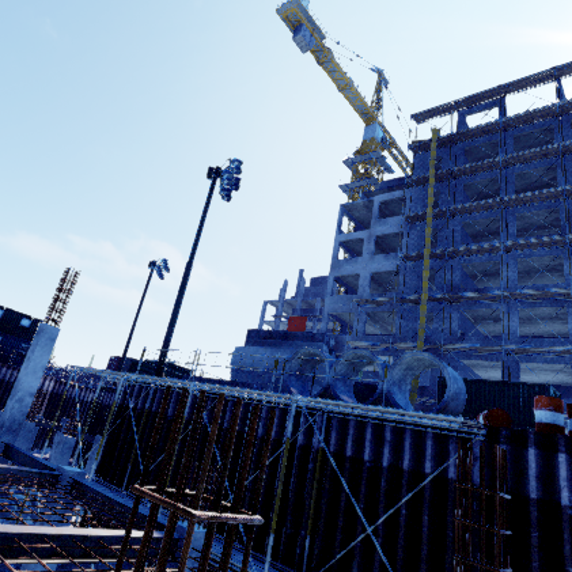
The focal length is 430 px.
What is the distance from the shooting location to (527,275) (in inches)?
1524

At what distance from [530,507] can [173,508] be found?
30.9 feet

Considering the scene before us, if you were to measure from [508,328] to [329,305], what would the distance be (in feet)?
51.4

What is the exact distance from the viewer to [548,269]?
3723 cm

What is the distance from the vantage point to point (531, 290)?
3237 centimetres

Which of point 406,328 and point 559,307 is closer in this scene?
point 559,307

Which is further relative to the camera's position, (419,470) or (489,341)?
(489,341)

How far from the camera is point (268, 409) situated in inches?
544

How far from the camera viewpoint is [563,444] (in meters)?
9.41

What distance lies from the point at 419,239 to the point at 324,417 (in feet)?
104

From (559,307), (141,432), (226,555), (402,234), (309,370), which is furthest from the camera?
(402,234)

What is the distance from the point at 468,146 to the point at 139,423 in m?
38.2

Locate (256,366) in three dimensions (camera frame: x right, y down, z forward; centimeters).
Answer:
(-139, 341, 1909)

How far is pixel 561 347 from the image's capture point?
30.1 m

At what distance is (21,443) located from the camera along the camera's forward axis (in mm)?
23553

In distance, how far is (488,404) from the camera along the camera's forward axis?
2803 cm

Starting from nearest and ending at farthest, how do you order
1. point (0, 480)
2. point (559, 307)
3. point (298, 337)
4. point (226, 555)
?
point (226, 555) < point (0, 480) < point (298, 337) < point (559, 307)

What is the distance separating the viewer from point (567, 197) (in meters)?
34.7

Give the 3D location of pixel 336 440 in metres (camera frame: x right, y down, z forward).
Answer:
(1.26, 4.07, 12.14)

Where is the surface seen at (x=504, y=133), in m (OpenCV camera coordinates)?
(19.01, -13.55, 39.82)

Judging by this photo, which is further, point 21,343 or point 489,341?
point 21,343

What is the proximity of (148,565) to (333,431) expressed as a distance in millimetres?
7761

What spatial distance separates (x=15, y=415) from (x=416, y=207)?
1470 inches
